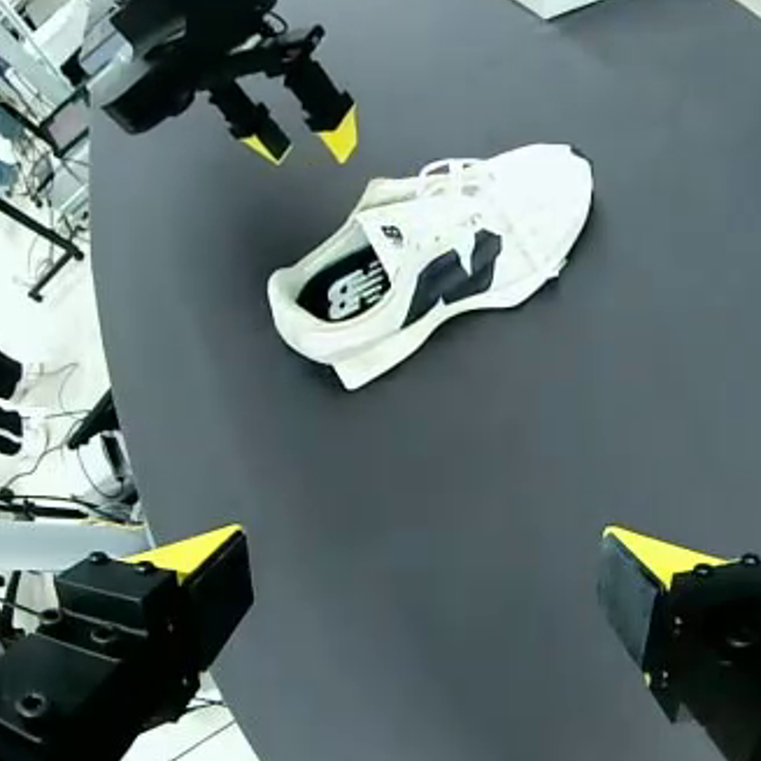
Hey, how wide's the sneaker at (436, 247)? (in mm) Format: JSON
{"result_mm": 118}

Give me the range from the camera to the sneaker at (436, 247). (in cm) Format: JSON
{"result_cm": 33.9}

